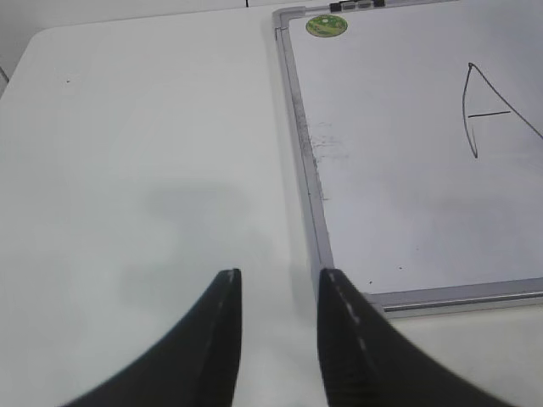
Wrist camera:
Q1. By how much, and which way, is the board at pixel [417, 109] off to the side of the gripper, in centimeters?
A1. Right 15 centimeters

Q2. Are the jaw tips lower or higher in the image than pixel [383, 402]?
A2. Higher

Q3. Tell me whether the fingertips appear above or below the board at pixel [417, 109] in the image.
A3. Below

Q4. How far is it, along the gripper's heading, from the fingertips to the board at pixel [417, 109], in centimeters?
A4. 34 centimeters

